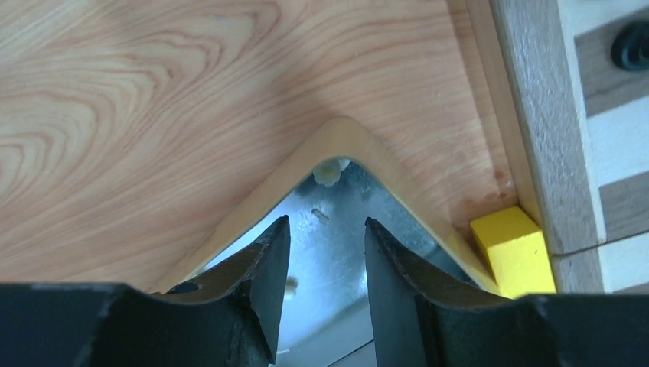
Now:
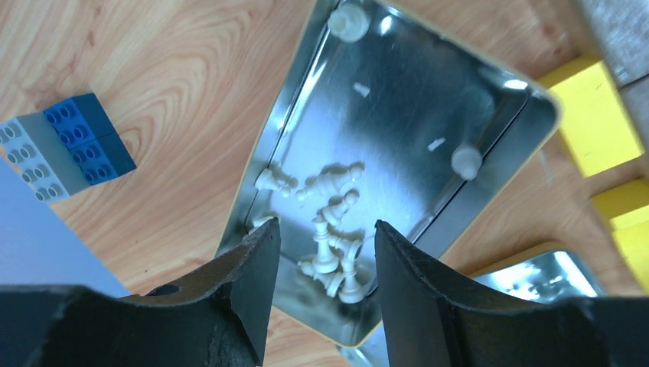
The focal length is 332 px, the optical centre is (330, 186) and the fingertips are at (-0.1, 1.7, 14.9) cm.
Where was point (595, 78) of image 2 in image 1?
[534, 244]
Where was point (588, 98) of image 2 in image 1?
[526, 260]
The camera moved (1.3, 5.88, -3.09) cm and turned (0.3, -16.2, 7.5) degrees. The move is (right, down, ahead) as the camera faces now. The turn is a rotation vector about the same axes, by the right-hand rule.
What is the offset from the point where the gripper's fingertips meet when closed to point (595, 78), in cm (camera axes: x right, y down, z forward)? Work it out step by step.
Same point in image 1: (534, 244)
Lens distortion: small
Corrected for the turn = (534, 244) rotated by (-0.3, 16.2, -7.5) degrees = (704, 220)
Parallax in y = 220 − 78 = 142 px
Pixels from centre = 220 − 186 = 34 px
Depth = (focal length × move down − pixels from centre × move ahead) / parallax = (332 × 5.88 − 34 × (-3.09)) / 142 = (1952.16 − (-105.06)) / 142 = 2057.22 / 142 = 14.5 cm
Right of the camera ≈ 11.7 cm
Down from the camera ≈ -4.8 cm
Offset = (right, down, depth) − fingertips = (11.7, -4.8, 14.5) − (-0.1, 1.7, 14.9) = (11.8, -6.5, -0.4) cm
Would closing now pinch that exact spot? no
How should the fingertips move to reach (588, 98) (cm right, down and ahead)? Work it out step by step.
Same point in image 1: (526, 260)
Lens distortion: small
Corrected for the turn = (526, 260) rotated by (-0.3, 16.2, -7.5) degrees = (695, 241)
Parallax in y = 241 − 98 = 143 px
Pixels from centre = 241 − 186 = 55 px
Depth = (focal length × move down − pixels from centre × move ahead) / parallax = (332 × 5.88 − 55 × (-3.09)) / 143 = (1952.16 − (-169.95)) / 143 = 2122.11 / 143 = 14.8 cm
Right of the camera ≈ 11.7 cm
Down from the camera ≈ -4.0 cm
Offset = (right, down, depth) − fingertips = (11.7, -4.0, 14.8) − (-0.1, 1.7, 14.9) = (11.8, -5.7, -0.1) cm
Would closing now pinch that exact spot? no
